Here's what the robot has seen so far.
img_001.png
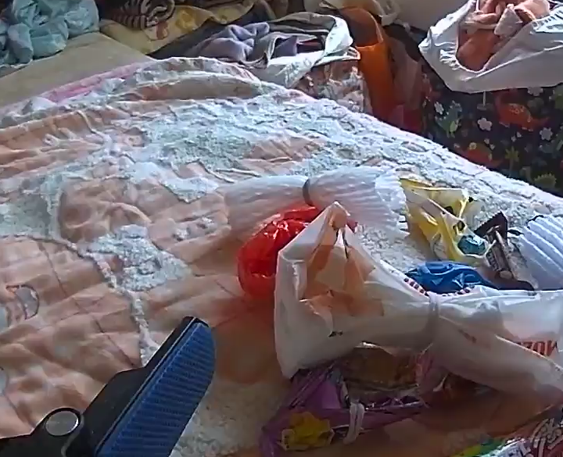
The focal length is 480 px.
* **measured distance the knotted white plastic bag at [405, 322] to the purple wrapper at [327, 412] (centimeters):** 5.9
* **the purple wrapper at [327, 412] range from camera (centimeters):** 21.7
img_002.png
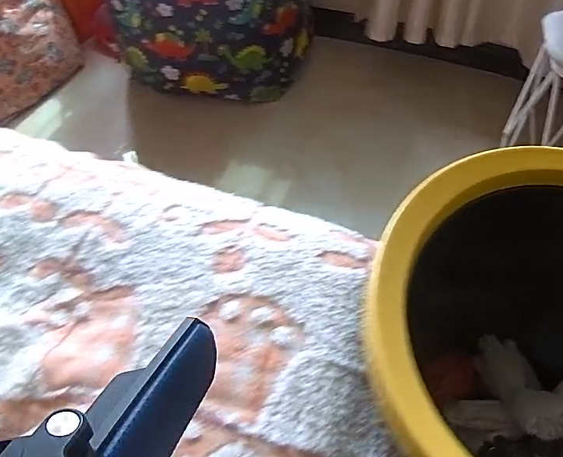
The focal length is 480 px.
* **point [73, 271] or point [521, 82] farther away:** point [521, 82]
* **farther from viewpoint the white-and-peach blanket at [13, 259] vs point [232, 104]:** point [232, 104]
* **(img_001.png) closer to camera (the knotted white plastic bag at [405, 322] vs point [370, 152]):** knotted white plastic bag at [405, 322]
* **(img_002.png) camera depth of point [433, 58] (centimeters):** 132.4
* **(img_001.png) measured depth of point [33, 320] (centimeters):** 30.3
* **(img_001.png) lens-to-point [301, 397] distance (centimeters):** 23.1
